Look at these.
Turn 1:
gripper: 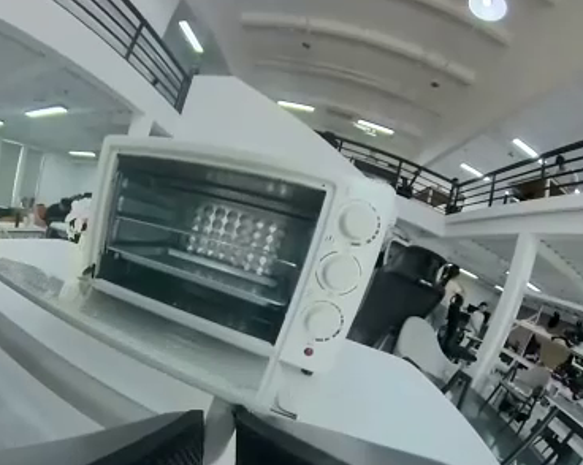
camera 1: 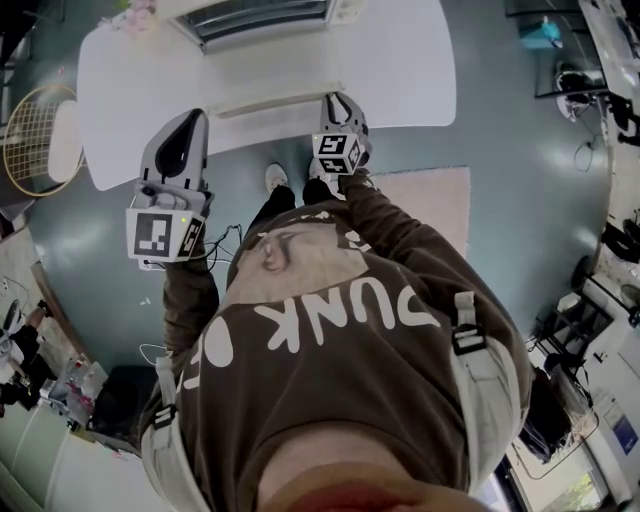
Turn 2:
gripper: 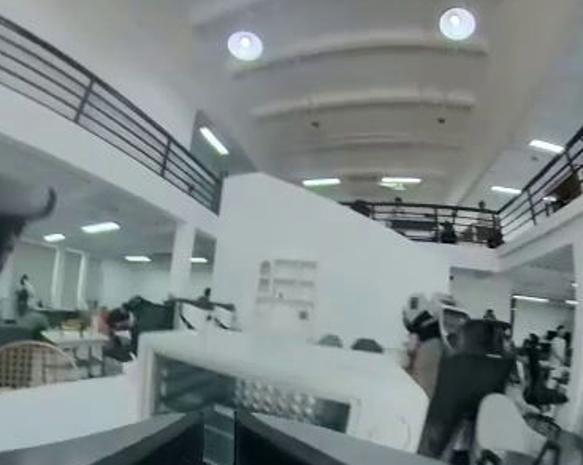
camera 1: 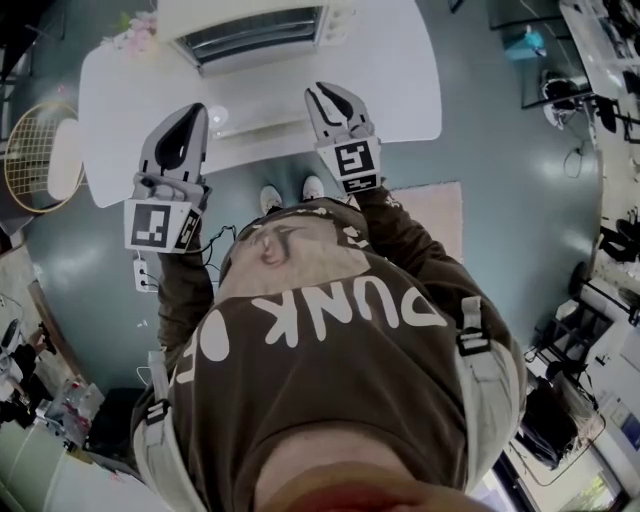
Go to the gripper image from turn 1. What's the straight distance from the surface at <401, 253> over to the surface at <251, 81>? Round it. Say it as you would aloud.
Seven hundred forty-seven centimetres.
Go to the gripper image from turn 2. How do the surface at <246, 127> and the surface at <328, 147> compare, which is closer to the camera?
The surface at <246, 127>.
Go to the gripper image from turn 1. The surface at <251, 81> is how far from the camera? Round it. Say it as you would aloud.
Six hundred ninety-six centimetres.
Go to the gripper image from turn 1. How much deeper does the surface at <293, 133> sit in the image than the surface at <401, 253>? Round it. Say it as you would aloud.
Two hundred fifty-eight centimetres.
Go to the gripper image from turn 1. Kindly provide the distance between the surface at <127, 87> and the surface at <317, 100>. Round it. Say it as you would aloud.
Six hundred twenty centimetres.
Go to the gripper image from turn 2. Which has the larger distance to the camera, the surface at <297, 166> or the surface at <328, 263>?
The surface at <297, 166>.
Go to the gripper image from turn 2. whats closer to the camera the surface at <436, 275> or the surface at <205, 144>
The surface at <436, 275>.
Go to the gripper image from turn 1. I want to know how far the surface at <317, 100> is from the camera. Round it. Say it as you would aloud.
Seven hundred sixty-two centimetres.
